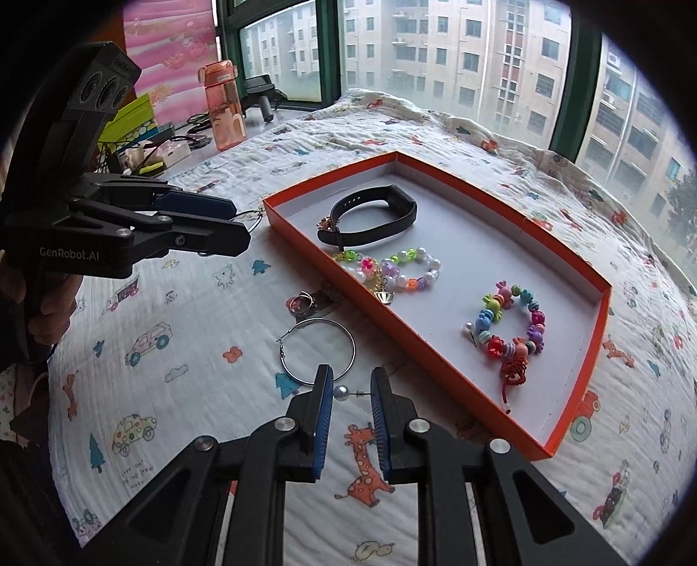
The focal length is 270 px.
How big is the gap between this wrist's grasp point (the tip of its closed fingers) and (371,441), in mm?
44

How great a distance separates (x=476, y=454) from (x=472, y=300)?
14.7cm

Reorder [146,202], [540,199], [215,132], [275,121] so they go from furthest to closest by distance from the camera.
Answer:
1. [275,121]
2. [215,132]
3. [540,199]
4. [146,202]

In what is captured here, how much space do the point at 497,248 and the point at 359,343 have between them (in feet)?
0.553

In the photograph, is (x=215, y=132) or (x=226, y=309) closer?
(x=226, y=309)

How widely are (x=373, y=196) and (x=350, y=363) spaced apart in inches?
7.10

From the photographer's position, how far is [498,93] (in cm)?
33.5

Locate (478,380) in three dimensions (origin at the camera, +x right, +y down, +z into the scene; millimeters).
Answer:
(83, 51, 154)

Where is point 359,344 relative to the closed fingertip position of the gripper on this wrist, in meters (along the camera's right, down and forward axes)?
(0.005, -0.008, 0.045)

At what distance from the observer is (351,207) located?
0.265 meters

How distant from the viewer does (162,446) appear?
0.407 feet

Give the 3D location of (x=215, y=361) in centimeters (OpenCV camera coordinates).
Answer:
(-9.4, 4.2, 16.6)

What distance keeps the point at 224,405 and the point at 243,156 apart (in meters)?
0.413

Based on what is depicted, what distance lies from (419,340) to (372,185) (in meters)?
0.226

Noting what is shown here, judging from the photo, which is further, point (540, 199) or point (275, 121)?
point (275, 121)

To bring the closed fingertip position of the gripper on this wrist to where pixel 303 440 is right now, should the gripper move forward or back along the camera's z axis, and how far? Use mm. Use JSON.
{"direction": "back", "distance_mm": 56}

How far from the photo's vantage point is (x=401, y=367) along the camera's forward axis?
0.164 metres

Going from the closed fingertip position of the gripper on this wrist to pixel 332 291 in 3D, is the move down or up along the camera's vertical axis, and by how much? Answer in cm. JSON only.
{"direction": "up", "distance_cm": 4.4}

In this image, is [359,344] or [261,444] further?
[359,344]

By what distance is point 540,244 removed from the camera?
0.708 ft

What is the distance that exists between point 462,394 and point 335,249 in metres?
0.156

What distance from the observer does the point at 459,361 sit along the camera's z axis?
16.3cm

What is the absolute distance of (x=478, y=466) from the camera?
0.061m

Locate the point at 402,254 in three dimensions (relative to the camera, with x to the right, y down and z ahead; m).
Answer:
(0.043, -0.038, 0.215)

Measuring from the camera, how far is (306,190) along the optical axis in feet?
0.864

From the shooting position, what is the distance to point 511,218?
23.3 centimetres

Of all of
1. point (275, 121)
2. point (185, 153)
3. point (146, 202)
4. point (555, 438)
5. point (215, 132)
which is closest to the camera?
point (555, 438)
